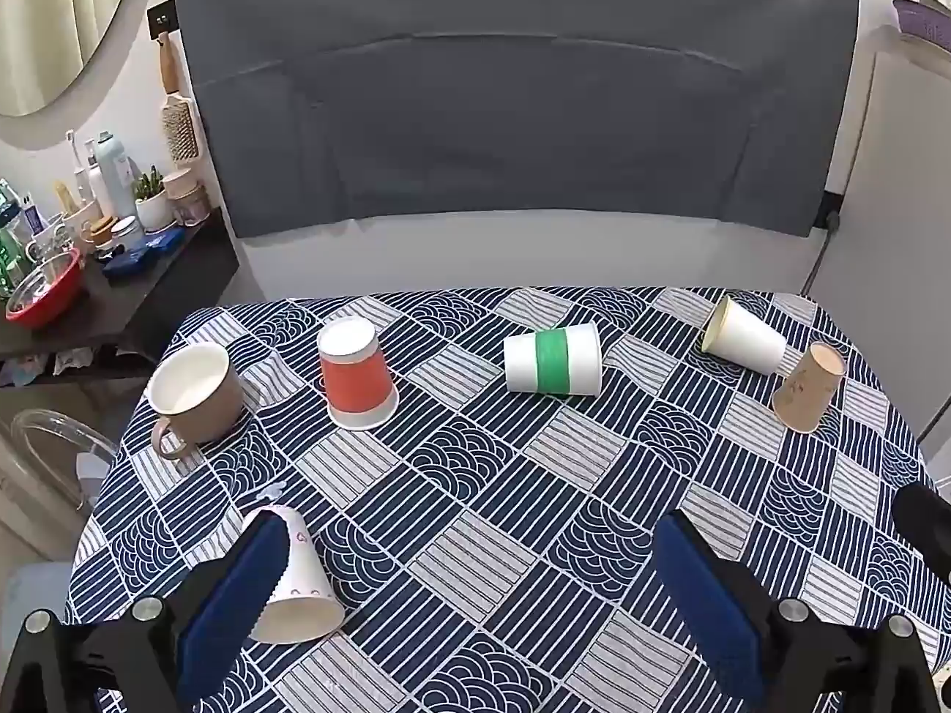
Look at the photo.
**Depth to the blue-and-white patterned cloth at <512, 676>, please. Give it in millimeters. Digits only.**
272

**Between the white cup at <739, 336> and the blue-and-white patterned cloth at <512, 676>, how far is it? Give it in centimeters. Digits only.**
41.4

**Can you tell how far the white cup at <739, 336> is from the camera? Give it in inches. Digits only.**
17.3

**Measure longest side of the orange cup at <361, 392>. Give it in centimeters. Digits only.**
10.6

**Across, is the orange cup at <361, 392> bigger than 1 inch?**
Yep

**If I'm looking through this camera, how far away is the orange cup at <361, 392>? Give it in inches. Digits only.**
15.7

